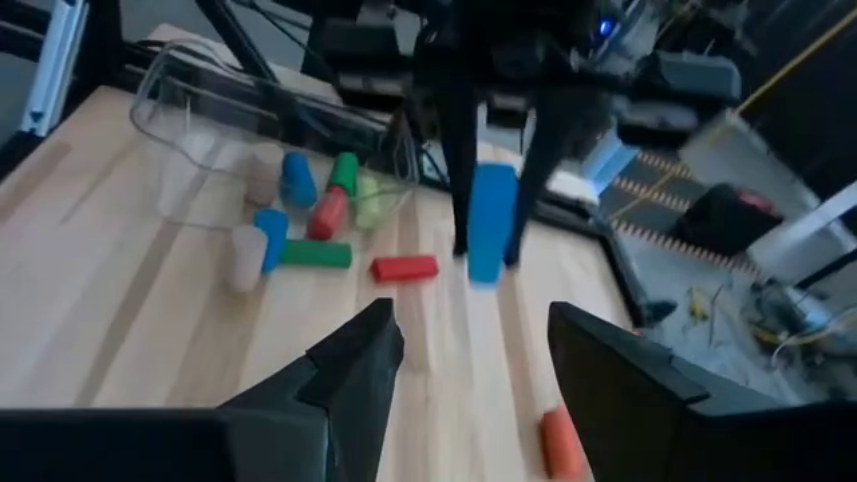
> In a frame centered on the tan cylinder at (x=248, y=236) with image x pointing right, is the x coordinate of the red bar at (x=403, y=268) negative or positive?
Positive
> If this photo is mirrored horizontally, which side of the blue block at (x=269, y=220) will the red bar be on, left or right?
Left
> On a round trip from its current spot to the tan cylinder at (x=248, y=236) and back, does the gripper's return leg head left in the camera view?
No
